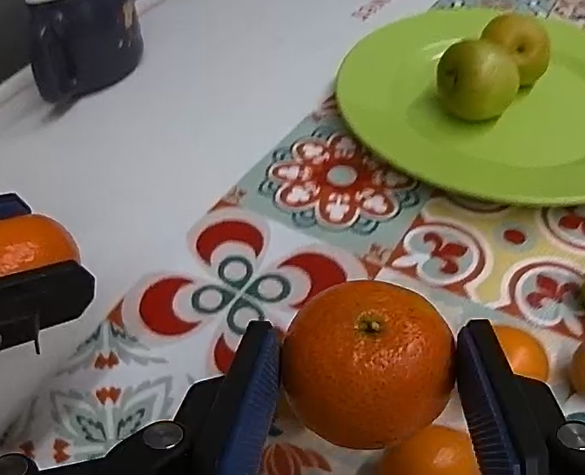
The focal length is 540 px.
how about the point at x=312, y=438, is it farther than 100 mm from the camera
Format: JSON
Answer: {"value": true}
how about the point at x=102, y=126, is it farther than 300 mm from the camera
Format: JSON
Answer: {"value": true}
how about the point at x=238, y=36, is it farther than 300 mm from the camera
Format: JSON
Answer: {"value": true}
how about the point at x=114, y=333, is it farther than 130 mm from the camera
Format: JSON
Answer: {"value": true}
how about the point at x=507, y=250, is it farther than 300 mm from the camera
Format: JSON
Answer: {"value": false}
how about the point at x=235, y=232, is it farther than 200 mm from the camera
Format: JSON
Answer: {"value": true}
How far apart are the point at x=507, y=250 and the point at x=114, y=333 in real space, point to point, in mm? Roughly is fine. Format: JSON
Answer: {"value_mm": 190}
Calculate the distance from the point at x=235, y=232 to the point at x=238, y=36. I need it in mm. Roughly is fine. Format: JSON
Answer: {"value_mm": 227}
